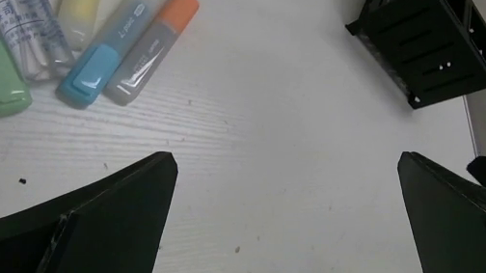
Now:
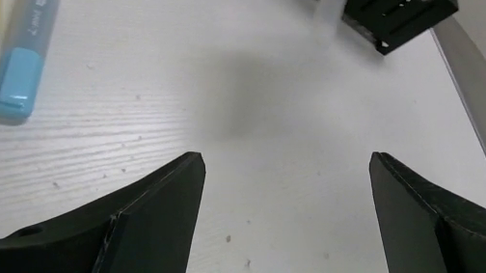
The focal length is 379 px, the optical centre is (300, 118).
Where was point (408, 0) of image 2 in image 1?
[448, 64]
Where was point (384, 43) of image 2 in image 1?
[416, 98]
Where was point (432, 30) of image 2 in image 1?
[465, 97]
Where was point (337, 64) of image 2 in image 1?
[370, 108]
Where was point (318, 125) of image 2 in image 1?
[339, 163]
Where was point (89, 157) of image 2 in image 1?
[137, 147]
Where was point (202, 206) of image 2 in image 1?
[222, 214]
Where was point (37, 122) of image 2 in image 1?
[103, 107]
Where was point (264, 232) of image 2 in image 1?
[270, 251]
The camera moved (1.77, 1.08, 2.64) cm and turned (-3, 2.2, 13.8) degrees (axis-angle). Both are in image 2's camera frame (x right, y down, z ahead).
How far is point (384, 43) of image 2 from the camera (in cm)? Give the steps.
Same point in image 1: (416, 98)
Lens distortion: small
With the camera's turn undone = (416, 98) rotated by (3, -2.2, -13.8) degrees = (391, 53)
Shift in y = 53 − 43 = 10 px
Pixels from centre = 53 − 118 = -65 px
Depth = (focal length × move down − pixels from centre × move ahead) ÷ shift = (379 × 1.08 − (-65) × 2.64) ÷ 10 = (409.32 − (-171.6)) ÷ 10 = 580.92 ÷ 10 = 58.1 cm
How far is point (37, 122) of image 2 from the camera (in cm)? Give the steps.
Same point in image 1: (103, 107)
Lens distortion: small
With the camera's turn undone = (103, 107) rotated by (3, -2.2, -13.8) degrees = (85, 137)
Shift in x = 85 − 37 = 48 px
Pixels from centre = 85 − 300 = -215 px
Depth = (focal length × move right − pixels from centre × move ahead) ÷ shift = (379 × 1.77 − (-215) × 2.64) ÷ 48 = (670.83 − (-567.6)) ÷ 48 = 1238.43 ÷ 48 = 25.8 cm
